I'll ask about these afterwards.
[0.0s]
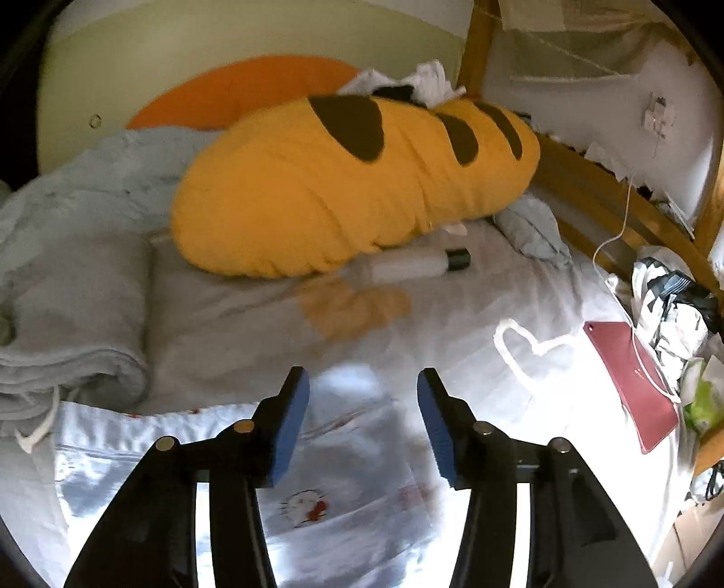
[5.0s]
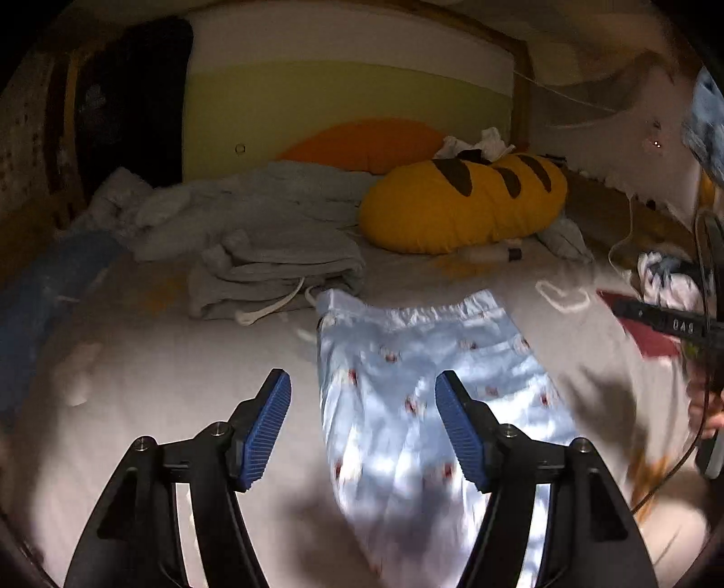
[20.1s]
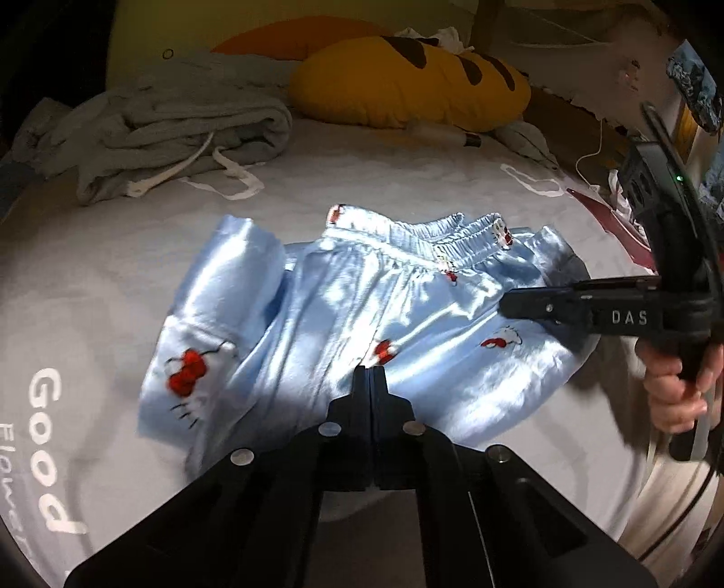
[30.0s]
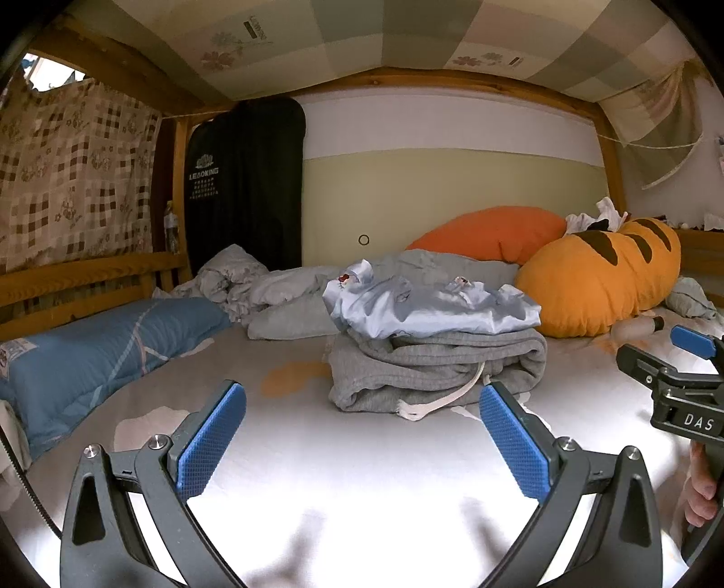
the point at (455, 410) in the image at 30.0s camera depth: 289mm.
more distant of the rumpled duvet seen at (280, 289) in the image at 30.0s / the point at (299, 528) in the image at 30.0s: The rumpled duvet seen at (280, 289) in the image at 30.0s.
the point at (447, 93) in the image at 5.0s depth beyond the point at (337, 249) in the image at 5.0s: 463mm.
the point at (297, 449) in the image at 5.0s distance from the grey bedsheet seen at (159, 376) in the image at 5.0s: 209mm.
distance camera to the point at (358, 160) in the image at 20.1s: 317mm.
